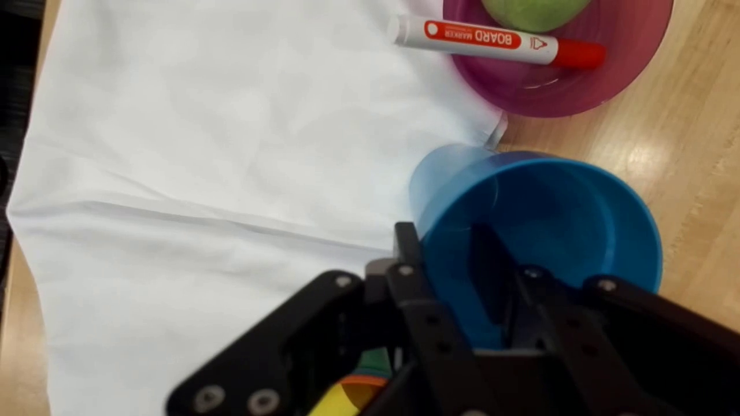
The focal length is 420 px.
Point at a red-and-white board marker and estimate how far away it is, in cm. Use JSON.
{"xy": [485, 41], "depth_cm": 22.5}
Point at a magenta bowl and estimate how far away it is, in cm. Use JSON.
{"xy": [554, 98], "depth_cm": 25.4}
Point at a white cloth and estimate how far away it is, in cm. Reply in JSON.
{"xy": [202, 144], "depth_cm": 30.6}
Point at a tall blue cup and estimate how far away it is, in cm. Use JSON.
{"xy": [578, 213], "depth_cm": 18.4}
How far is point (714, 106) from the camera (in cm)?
27.4
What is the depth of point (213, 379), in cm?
8.5
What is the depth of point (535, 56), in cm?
24.0
